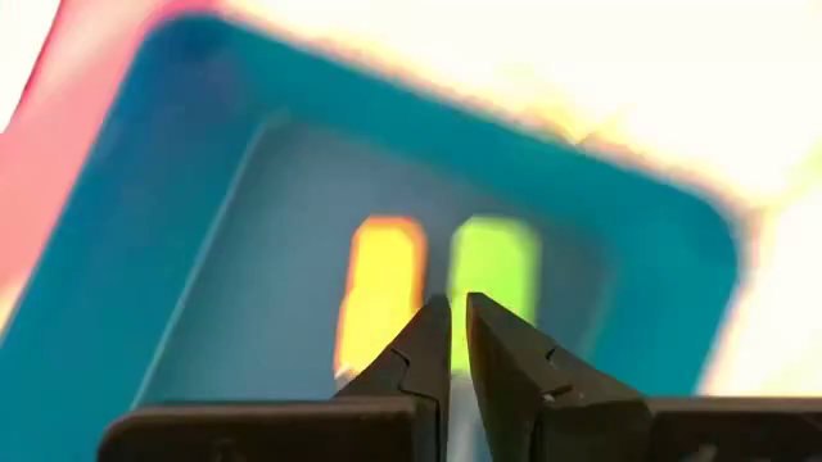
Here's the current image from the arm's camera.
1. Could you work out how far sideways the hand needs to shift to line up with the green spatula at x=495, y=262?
right 2.2 centimeters
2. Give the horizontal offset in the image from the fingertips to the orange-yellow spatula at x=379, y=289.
left 2.4 centimeters
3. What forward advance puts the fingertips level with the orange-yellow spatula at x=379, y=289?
5.3 centimeters
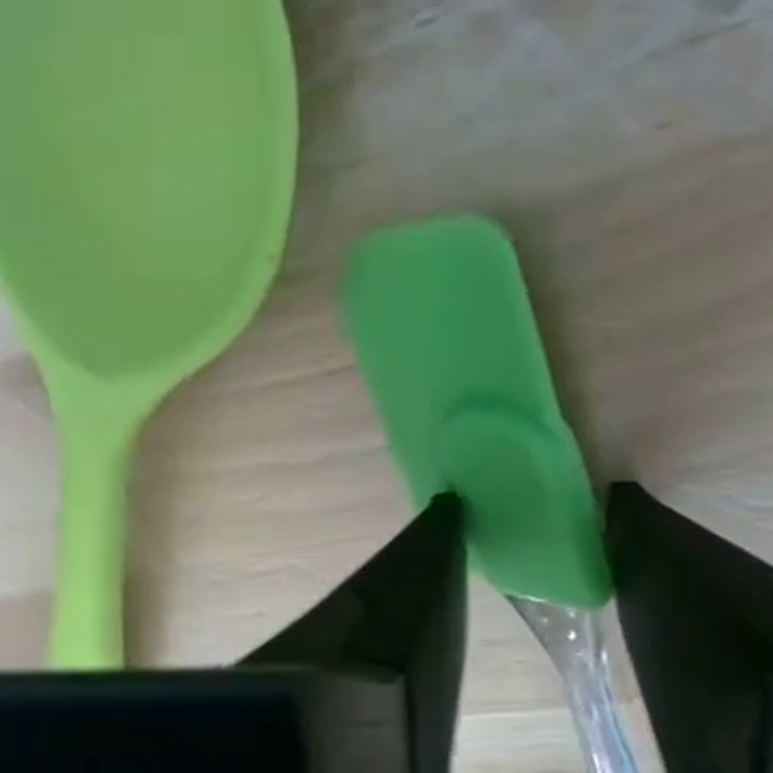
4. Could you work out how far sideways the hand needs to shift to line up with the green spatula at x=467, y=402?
left 1.0 centimeters
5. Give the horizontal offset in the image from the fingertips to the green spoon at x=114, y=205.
left 5.8 centimeters
